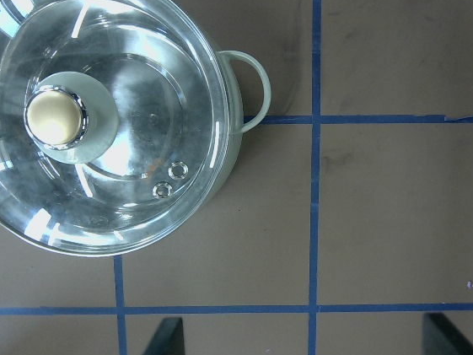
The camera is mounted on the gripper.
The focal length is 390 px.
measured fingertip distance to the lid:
21.8 cm
